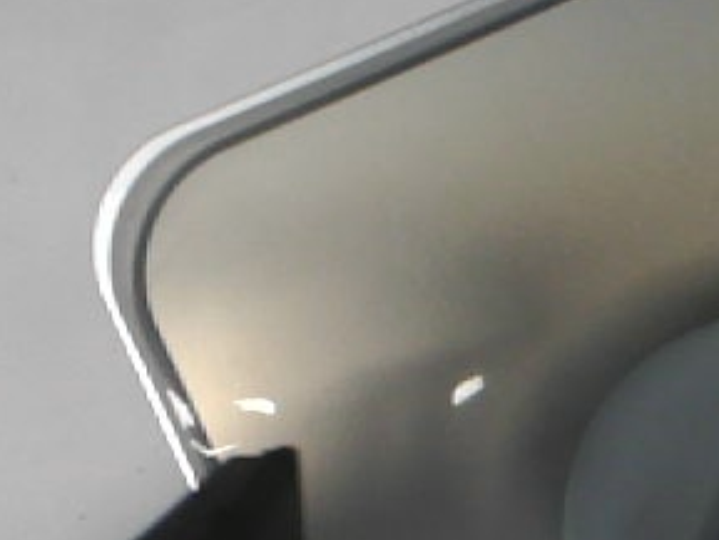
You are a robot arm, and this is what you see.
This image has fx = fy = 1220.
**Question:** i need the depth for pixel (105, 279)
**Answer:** Pixel (105, 279) sits about 206mm away.

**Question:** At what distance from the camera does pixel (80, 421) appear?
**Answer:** It's about 206mm away.

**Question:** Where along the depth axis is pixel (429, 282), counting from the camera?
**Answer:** The depth is 169mm.

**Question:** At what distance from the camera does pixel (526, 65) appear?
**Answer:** It's 171mm away.

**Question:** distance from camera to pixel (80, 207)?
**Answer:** Its depth is about 208mm.

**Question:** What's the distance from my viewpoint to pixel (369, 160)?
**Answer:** I'd say 170mm.

